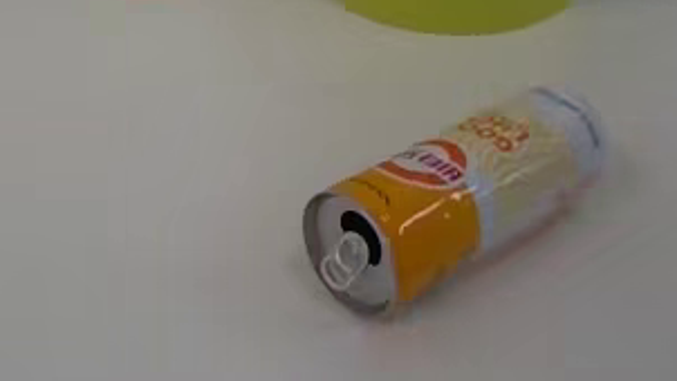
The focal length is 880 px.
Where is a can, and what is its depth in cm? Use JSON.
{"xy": [453, 200], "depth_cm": 33.0}
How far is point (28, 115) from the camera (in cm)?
48.4
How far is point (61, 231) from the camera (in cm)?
39.8
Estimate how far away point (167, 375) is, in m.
0.323
